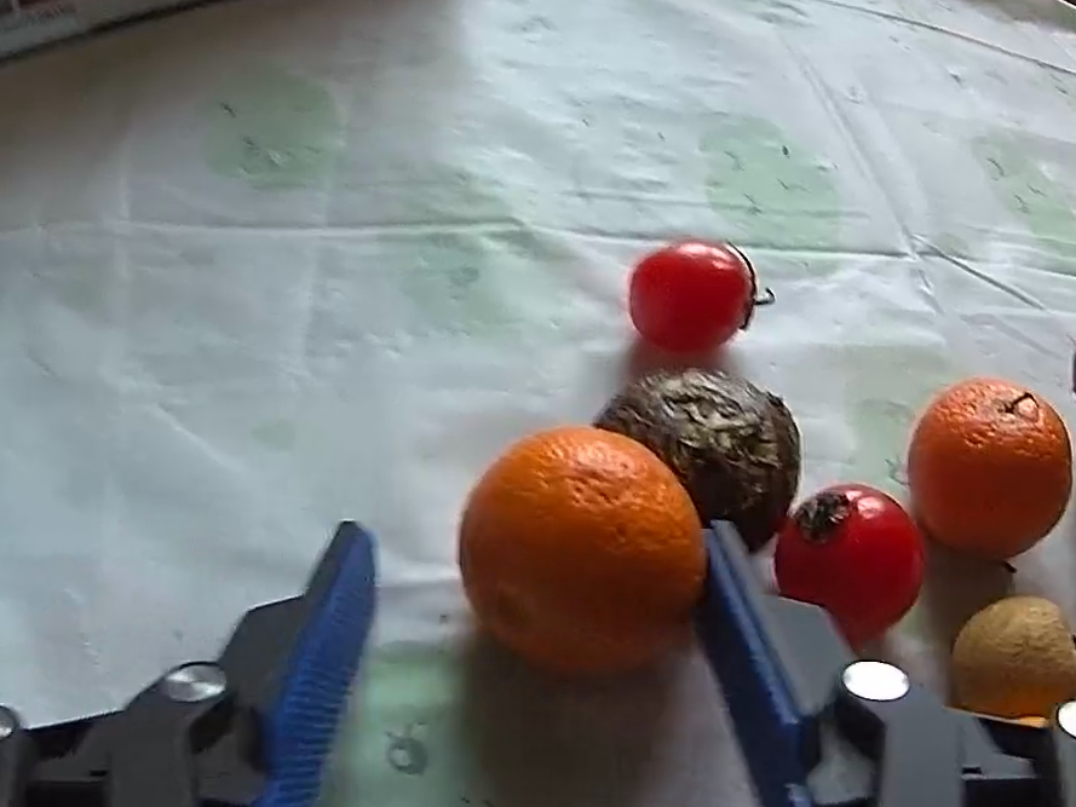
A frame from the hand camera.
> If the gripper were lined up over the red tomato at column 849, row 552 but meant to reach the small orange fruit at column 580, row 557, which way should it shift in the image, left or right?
left
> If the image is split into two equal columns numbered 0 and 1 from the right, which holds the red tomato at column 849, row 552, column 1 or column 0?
column 0
